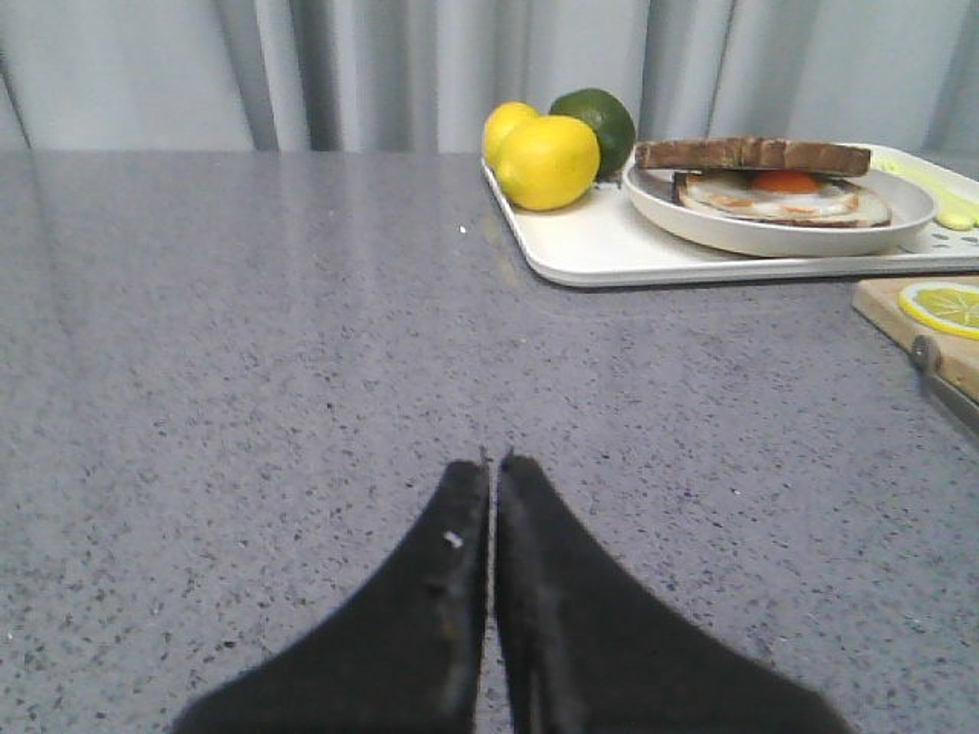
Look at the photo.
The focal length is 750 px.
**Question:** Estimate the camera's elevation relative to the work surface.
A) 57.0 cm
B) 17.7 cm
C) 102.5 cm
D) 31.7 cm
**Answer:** B) 17.7 cm

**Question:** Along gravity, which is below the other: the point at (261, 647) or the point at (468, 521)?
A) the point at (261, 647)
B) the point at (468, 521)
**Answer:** A) the point at (261, 647)

